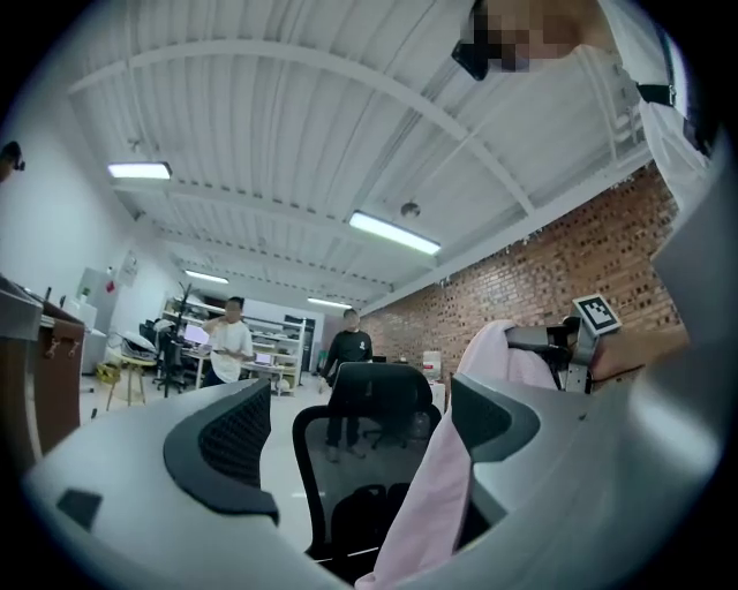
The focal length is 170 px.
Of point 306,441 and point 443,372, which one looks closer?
point 306,441

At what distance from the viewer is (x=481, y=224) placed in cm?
214.1

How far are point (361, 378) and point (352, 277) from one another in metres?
3.660

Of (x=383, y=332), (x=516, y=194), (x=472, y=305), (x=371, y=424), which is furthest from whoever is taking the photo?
(x=383, y=332)

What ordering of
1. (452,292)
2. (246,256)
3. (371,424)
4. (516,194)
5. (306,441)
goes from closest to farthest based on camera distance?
(306,441) < (371,424) < (516,194) < (452,292) < (246,256)

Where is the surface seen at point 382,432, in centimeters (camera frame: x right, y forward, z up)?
(4.8, 45.0, -43.6)

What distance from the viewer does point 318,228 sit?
230.3 cm

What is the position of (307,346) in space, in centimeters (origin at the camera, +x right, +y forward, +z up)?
(-172.4, 475.8, -156.8)

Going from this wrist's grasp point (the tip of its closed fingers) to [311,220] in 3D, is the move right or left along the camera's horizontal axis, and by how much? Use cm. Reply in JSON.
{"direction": "left", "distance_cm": 76.4}

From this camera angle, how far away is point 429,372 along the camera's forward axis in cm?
229.9

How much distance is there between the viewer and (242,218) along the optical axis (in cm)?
232.0

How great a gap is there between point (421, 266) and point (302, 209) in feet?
7.860

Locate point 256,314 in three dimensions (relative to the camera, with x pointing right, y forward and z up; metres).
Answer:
(-3.117, 4.413, -0.616)

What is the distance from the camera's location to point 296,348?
4636mm

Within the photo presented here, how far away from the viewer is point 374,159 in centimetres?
150.9

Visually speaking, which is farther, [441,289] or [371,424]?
[441,289]

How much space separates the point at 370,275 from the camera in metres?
4.017

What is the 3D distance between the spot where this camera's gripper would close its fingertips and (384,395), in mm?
474

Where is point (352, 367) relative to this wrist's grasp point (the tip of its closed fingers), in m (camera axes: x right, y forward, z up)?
(-0.054, 0.415, -0.185)

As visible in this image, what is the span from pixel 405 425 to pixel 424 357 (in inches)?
84.77

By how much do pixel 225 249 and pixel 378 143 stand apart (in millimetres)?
3560

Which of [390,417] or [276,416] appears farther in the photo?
[276,416]

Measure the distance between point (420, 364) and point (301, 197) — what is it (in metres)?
3.172

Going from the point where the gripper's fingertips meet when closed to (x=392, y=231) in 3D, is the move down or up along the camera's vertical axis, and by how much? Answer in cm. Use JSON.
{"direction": "up", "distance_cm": 75.4}

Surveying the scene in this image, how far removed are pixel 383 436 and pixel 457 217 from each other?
251.3 centimetres

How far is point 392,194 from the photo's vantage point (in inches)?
74.98

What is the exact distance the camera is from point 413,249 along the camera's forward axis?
2.898 metres
